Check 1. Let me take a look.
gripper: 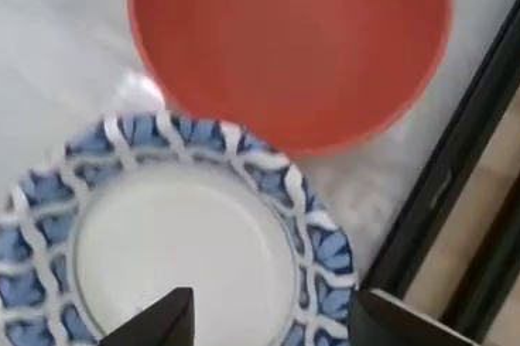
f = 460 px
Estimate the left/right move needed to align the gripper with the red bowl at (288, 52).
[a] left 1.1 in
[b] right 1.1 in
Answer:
b
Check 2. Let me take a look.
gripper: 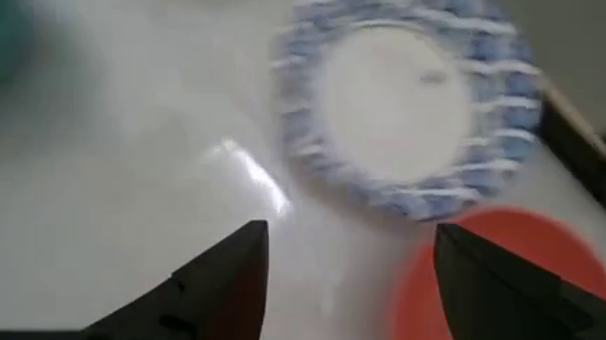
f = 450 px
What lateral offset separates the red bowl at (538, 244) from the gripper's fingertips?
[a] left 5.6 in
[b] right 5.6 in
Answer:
b
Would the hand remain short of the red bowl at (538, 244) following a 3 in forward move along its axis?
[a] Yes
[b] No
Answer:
a
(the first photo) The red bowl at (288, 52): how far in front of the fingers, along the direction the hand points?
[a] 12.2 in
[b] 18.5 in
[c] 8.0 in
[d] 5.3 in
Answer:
c
